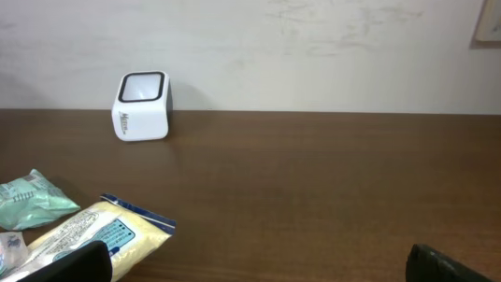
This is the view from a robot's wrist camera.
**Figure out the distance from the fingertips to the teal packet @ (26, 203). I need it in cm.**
36cm

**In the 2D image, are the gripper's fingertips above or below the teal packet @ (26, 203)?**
below

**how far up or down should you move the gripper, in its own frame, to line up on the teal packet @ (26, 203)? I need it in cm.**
down by 13cm

